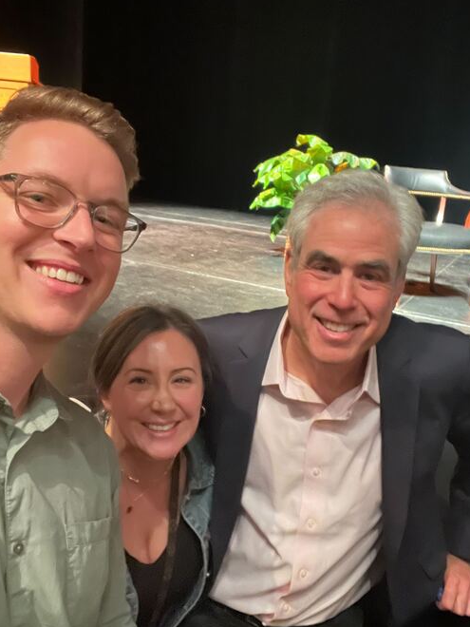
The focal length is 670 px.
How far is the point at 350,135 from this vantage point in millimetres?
9514

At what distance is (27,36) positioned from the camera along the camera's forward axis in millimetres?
8332

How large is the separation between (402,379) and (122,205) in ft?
2.61

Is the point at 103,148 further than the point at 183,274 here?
No

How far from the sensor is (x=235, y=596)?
56.7 inches

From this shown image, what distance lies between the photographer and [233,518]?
1417 millimetres

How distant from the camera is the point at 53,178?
83 cm

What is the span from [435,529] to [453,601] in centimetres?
16

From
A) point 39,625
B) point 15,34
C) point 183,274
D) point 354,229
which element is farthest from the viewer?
point 15,34

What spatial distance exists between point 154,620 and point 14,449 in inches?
27.8

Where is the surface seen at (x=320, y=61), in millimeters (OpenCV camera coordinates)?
(1215, -3583, 9494)

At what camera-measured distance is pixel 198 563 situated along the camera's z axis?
1392 mm

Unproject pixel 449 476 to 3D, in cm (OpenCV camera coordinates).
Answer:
(63, 48, 196)

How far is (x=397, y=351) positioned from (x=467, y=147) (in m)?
8.08

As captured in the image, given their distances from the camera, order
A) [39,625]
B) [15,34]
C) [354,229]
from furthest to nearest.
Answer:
1. [15,34]
2. [354,229]
3. [39,625]

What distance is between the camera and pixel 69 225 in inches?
32.7

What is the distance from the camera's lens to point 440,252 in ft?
16.9

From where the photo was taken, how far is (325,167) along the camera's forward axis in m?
5.53

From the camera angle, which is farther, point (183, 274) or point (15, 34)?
point (15, 34)

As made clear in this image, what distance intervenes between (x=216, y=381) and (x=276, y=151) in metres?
9.33

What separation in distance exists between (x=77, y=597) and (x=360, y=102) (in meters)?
9.21

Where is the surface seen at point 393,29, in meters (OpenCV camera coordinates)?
(2.07, -3.70, 8.72)
